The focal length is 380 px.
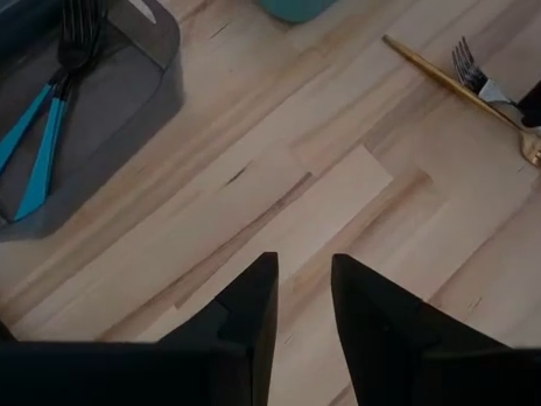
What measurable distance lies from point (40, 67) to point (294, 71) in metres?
0.21

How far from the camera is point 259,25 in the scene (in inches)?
13.43

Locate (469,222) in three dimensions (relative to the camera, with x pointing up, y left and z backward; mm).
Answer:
(-17, -173, -324)

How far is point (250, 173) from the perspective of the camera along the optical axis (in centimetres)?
31.6

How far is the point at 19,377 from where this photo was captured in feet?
0.11

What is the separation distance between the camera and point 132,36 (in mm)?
325

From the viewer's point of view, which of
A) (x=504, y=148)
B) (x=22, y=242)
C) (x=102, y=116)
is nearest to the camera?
(x=22, y=242)

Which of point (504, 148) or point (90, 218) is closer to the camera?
point (90, 218)

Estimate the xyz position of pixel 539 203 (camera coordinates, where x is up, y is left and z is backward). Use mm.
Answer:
(-1, -241, -331)

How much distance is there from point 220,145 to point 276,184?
0.189ft

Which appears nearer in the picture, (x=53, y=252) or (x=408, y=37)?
(x=53, y=252)

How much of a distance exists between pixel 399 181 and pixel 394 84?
0.295 ft

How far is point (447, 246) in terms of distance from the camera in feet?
1.04

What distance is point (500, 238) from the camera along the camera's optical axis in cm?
32.3

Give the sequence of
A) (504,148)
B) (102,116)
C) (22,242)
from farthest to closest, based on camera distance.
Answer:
(504,148) → (102,116) → (22,242)

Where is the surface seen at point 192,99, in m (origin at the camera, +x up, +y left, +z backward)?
(0.088, 0.066, -0.324)

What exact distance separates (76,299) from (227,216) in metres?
0.13

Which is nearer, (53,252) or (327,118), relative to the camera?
(53,252)

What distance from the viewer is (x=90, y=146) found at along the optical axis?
308mm

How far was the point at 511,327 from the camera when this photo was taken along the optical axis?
1.017 ft

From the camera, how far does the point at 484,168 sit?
333 mm

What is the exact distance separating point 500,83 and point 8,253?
1.466 feet

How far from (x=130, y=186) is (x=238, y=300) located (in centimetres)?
25.8
